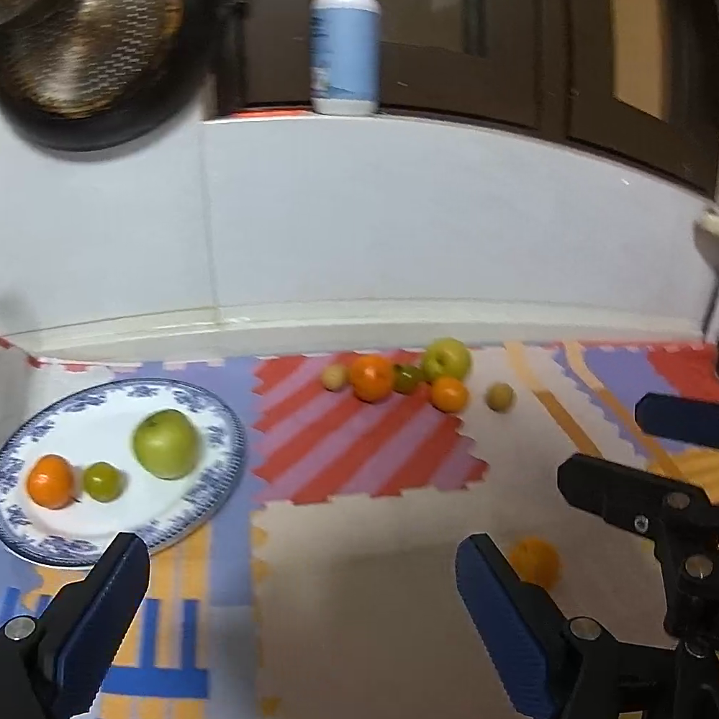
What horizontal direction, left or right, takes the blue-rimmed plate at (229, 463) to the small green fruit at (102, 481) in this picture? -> left
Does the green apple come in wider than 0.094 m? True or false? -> false
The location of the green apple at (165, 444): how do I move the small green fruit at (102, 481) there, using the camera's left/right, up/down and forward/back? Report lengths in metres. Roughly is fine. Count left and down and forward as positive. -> (-0.05, -0.03, 0.01)
